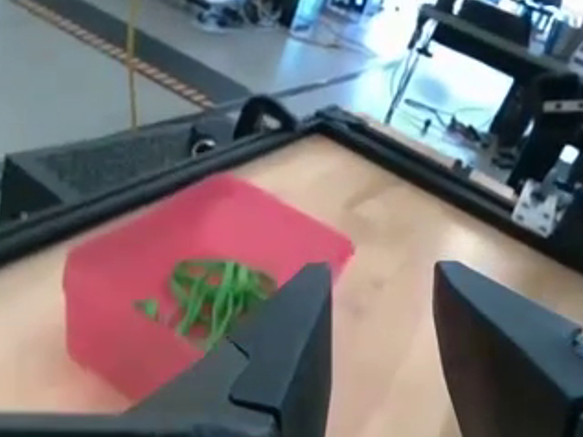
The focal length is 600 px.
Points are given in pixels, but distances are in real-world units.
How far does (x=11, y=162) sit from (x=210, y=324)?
77.4 cm

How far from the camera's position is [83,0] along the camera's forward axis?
3.870 m

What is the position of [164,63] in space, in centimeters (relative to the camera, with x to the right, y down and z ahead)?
(-72.4, -89.6, 345.1)

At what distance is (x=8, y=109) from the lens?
241.3cm

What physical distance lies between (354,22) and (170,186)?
488.3cm

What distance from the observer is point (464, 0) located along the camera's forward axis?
4.572ft

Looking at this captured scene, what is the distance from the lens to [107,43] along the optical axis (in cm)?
336.8

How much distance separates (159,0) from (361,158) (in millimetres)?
4185

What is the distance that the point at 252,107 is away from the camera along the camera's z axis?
76.1 centimetres

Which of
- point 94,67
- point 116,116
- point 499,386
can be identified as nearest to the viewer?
point 499,386

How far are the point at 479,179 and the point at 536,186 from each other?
0.135 m

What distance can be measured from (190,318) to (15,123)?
220.1cm

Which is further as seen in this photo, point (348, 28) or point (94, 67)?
point (348, 28)

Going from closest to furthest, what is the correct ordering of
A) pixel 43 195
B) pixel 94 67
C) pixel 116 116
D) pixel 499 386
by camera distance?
1. pixel 499 386
2. pixel 43 195
3. pixel 116 116
4. pixel 94 67

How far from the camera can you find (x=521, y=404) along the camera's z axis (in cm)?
6.9

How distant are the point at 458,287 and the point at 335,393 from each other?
338 millimetres

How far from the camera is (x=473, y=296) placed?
8.8 cm

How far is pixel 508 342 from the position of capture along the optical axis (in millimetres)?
73

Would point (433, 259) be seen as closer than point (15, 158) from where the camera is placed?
Yes

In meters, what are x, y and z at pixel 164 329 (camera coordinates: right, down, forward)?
(-0.065, 0.057, 0.316)

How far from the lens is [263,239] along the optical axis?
1.582 feet

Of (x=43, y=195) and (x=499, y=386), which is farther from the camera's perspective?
(x=43, y=195)

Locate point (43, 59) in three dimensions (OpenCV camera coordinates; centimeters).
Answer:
(-119.7, -77.2, 292.6)
